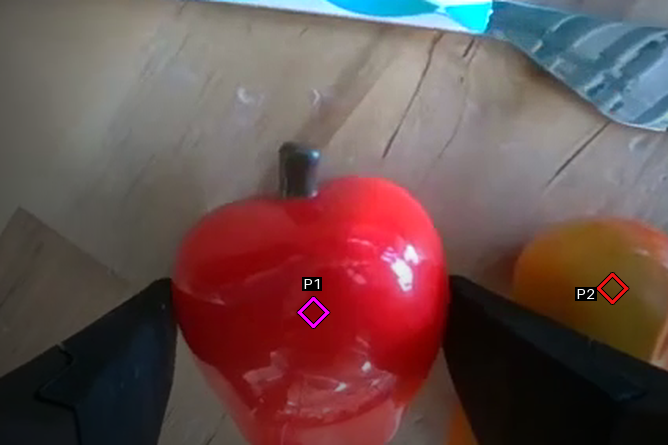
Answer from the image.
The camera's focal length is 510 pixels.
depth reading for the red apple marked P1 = 0.085 m.
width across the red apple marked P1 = 0.051 m.
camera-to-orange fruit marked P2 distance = 0.076 m.
